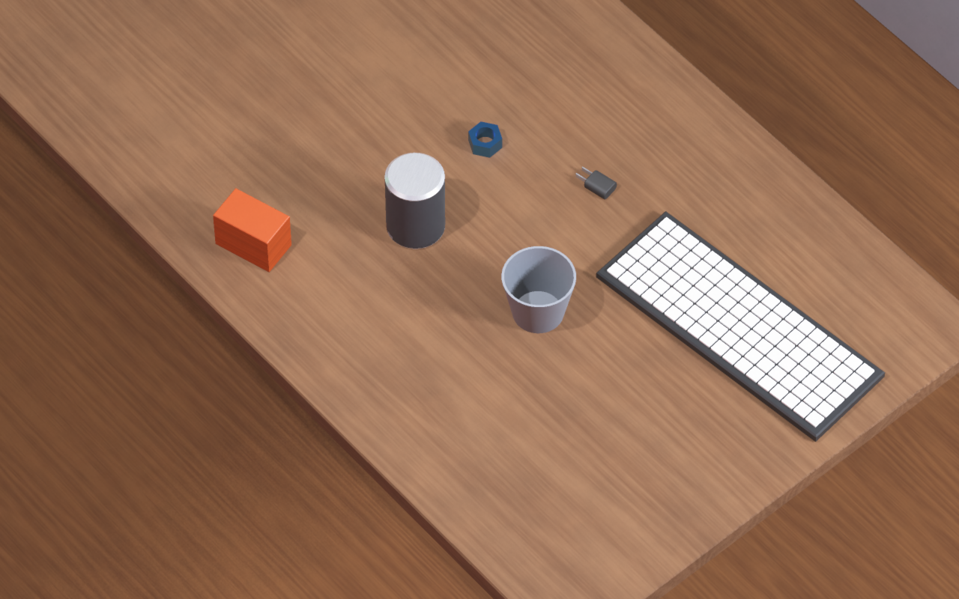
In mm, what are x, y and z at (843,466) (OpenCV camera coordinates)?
(523, 240, 6037)

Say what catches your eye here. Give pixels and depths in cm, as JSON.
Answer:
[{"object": "can", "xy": [415, 200], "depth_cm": 517.3}, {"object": "keyboard", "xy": [741, 326], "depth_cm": 517.4}]

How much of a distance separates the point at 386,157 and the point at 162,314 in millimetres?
936

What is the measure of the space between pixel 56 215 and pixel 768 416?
1.55 meters

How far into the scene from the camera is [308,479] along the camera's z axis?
19.763ft

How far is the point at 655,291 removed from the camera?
520.8 cm

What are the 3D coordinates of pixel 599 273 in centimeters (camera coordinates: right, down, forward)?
(14.9, -3.2, 522.4)

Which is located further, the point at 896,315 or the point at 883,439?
the point at 883,439

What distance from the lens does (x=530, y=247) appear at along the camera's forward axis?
516.9 centimetres

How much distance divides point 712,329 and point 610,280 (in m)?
0.14

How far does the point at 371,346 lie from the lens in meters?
5.18

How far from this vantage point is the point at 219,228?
523.1cm

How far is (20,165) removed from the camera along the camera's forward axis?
6.34 meters

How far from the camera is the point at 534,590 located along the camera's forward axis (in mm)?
4978

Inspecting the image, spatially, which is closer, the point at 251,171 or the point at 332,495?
the point at 251,171

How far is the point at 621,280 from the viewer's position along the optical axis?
5.21 m

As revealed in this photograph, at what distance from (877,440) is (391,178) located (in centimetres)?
116.4
